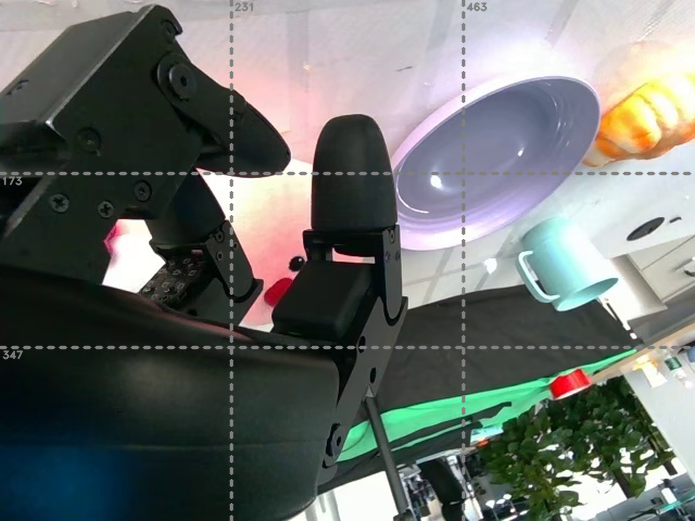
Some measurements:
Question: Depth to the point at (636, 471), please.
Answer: Its depth is about 132.4 inches.

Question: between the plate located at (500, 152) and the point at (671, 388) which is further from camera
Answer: The farther one is the point at (671, 388).

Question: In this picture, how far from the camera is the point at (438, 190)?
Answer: Approximately 15.3 inches.

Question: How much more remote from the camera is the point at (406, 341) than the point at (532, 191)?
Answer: The gap is 20.8 inches.

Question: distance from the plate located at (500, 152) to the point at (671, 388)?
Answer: Straight line: 98.1 inches.

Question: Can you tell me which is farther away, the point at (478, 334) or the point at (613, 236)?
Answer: The more distant is the point at (478, 334).

